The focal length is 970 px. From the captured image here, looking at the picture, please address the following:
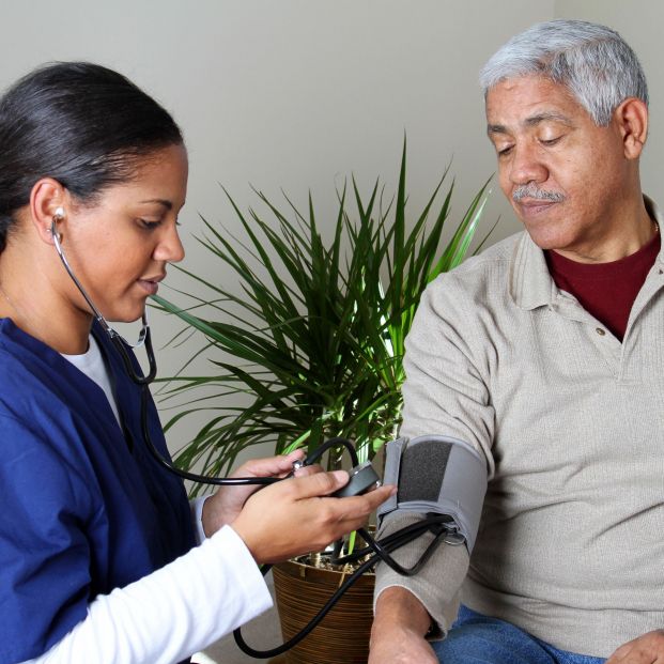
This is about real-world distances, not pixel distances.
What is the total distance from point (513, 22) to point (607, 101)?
224cm

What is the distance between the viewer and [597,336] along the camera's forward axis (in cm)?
159

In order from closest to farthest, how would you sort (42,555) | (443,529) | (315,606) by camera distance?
(42,555) → (443,529) → (315,606)

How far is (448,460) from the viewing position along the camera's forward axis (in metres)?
1.50

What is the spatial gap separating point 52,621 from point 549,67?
3.63 ft

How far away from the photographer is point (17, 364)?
1.16 metres

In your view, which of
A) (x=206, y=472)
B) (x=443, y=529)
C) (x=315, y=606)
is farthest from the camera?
(x=206, y=472)

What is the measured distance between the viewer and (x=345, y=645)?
2260mm

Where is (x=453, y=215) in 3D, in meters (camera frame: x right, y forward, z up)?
(0.44, 3.53, 0.42)

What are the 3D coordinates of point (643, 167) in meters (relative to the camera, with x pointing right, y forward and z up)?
(1.03, 3.22, 0.55)

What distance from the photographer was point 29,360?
3.92ft

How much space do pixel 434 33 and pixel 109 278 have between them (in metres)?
2.52

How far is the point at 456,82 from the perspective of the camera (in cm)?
352

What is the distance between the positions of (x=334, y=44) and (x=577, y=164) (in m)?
1.77

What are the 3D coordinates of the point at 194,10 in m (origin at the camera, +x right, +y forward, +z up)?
(-0.41, 2.87, 0.95)

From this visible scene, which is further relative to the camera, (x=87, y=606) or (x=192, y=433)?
(x=192, y=433)

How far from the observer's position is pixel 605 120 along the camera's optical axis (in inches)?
62.3

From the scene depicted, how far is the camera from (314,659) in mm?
2311

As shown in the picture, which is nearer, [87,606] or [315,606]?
[87,606]

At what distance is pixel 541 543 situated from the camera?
1.57 metres

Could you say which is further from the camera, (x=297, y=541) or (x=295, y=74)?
(x=295, y=74)

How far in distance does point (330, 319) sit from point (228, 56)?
3.38ft

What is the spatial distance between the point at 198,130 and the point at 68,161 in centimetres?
177
